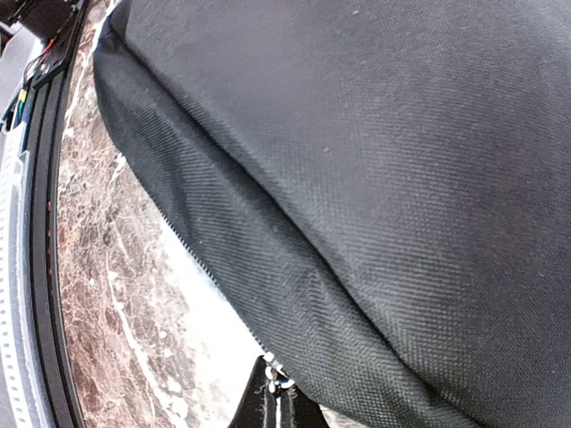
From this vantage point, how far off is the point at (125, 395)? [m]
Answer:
Somewhere near 0.159 metres.
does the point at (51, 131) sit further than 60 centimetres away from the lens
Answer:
No.
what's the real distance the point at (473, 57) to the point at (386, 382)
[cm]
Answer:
About 13.0 centimetres apart.
